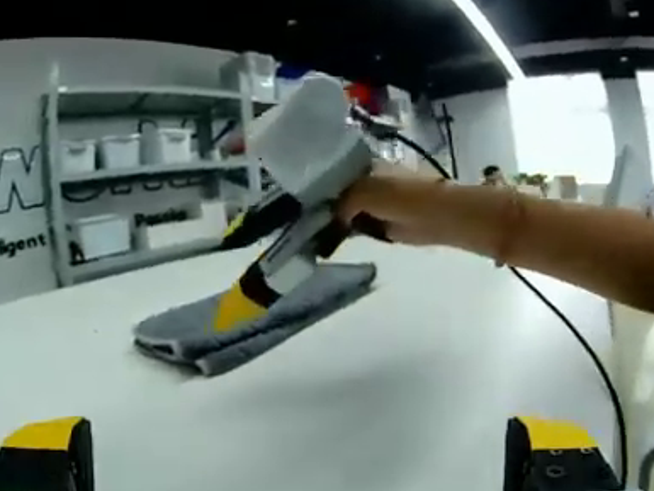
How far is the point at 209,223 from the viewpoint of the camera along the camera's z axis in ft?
8.84

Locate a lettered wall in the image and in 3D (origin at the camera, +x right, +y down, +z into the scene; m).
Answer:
(0, 182), at (-2.248, -0.488, 1.720)

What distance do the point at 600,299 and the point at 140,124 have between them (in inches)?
123.67

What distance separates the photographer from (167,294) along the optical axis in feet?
2.19

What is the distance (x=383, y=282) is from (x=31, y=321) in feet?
2.23

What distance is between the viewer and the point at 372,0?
119.96 inches

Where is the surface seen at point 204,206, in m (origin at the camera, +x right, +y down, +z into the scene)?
(-0.935, -0.308, 2.659)

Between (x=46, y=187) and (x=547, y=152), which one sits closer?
(x=46, y=187)

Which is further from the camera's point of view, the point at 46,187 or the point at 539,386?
the point at 46,187

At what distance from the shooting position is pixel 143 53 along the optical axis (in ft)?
8.53

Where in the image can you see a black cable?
[588,347]

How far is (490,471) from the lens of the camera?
0.509ft

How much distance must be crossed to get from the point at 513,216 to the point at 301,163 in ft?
0.48

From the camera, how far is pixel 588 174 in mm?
4432

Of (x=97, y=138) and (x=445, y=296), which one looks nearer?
(x=445, y=296)

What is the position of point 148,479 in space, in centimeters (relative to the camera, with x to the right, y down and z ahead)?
(-10.5, 14.0, 16.3)

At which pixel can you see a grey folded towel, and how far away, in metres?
(303, 308), 0.438 metres

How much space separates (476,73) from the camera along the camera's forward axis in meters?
5.29

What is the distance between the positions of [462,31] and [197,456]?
512.7 centimetres

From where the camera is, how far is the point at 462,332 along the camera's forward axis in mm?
357
